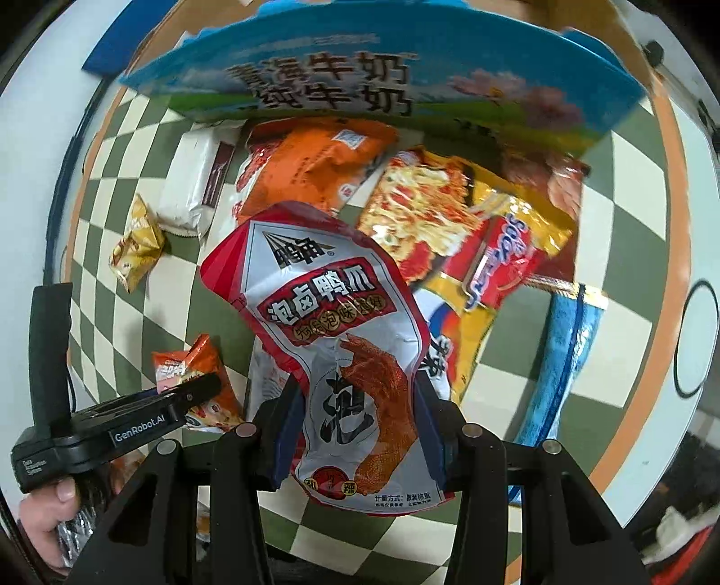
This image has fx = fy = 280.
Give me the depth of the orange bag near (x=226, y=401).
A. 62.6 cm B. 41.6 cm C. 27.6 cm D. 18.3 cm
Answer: D.
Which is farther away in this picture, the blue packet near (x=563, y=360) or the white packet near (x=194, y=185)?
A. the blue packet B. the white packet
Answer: B.
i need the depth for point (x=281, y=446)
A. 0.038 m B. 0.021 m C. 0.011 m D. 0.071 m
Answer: D.
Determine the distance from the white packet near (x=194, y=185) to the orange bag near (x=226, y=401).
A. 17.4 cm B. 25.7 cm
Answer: A.
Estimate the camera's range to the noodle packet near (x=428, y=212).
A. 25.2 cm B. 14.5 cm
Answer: B.
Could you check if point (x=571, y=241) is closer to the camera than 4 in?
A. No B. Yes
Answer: A.
